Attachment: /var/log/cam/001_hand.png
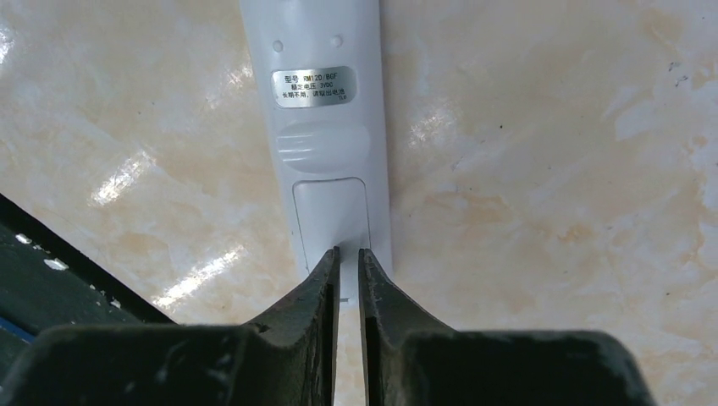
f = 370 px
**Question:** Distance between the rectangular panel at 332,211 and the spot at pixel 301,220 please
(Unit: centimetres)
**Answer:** About 1.4cm, straight-line.

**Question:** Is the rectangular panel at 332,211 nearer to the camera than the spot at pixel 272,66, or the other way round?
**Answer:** The spot at pixel 272,66 is the nearer one.

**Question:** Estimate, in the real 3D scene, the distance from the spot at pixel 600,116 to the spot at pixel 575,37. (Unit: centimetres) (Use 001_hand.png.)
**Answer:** Roughly 3.4cm in a straight line.

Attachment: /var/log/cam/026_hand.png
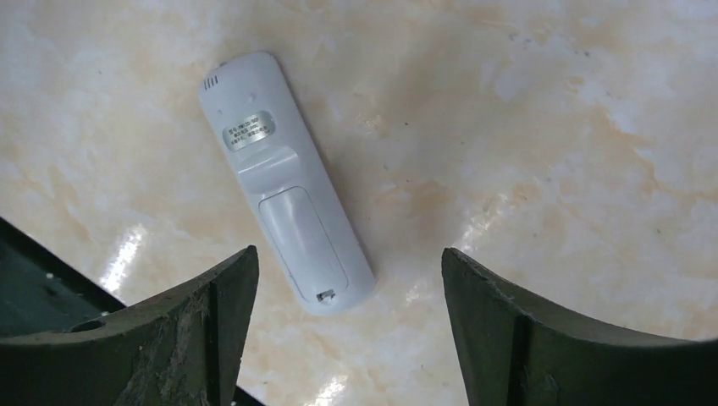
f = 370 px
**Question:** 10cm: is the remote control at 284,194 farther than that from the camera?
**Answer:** yes

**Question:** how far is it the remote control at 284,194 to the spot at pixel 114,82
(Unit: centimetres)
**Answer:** Around 11.9cm.

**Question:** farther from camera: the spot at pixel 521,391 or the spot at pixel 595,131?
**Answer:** The spot at pixel 595,131 sits farther back.

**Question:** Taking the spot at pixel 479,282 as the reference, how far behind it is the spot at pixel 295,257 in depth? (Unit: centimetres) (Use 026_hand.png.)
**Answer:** 8.2cm, approximately.

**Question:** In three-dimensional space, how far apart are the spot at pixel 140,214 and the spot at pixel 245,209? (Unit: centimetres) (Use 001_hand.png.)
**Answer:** They're about 5.1cm apart.

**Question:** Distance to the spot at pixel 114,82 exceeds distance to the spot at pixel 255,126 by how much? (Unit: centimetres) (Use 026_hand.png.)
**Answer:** The spot at pixel 114,82 is farther by 2.7cm.

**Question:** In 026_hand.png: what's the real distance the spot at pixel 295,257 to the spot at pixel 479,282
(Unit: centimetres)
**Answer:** approx 10.6cm

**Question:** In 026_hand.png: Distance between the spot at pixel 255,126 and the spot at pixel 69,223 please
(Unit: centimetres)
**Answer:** Around 15.3cm, point to point.

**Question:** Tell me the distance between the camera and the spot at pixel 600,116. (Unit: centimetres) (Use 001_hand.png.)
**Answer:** It's roughly 14.4cm from the lens.

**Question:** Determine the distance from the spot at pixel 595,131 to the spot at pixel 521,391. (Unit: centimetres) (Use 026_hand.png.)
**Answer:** 14.8cm

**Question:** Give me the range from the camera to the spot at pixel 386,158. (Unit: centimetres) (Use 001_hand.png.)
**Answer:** 14.3cm, roughly.

